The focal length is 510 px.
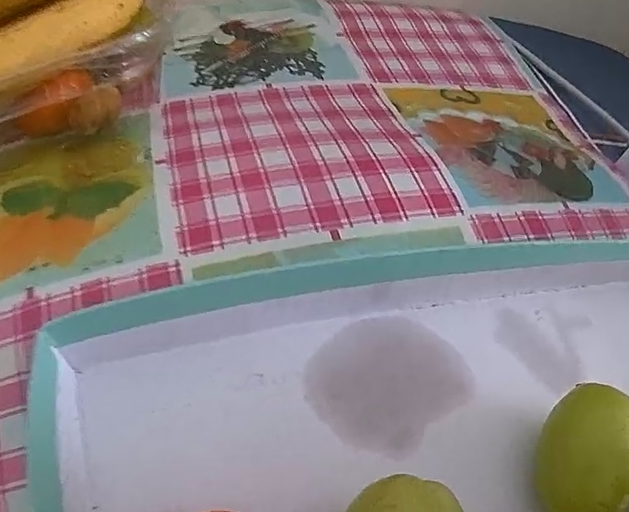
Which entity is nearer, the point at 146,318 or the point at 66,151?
the point at 146,318

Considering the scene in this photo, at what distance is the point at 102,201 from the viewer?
0.681ft

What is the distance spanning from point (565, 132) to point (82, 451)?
1.035 ft

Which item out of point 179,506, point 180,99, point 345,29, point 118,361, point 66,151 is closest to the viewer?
point 179,506

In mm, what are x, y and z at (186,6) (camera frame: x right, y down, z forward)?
(-97, -190, 340)

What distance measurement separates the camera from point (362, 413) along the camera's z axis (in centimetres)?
16.1

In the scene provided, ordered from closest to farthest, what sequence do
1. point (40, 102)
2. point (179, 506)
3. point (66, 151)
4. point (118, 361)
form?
1. point (179, 506)
2. point (118, 361)
3. point (40, 102)
4. point (66, 151)

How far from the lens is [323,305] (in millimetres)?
176

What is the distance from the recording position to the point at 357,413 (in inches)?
6.32

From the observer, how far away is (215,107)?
0.264 meters

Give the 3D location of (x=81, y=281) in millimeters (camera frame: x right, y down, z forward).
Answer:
(-88, 4, 181)

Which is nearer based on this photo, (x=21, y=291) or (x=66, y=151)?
(x=21, y=291)

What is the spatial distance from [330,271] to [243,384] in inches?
1.82

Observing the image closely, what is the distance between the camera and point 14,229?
0.197m

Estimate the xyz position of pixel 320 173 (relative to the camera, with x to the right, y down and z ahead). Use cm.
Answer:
(0.2, -3.7, 22.5)

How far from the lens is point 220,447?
0.149 m

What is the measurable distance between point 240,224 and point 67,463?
109 millimetres

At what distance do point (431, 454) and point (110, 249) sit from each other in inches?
5.59

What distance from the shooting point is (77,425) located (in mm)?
148

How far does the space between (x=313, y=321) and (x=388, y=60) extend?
211mm

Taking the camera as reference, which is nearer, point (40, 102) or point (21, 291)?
point (21, 291)

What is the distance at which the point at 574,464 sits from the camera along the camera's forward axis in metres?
0.127

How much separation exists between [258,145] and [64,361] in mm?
131
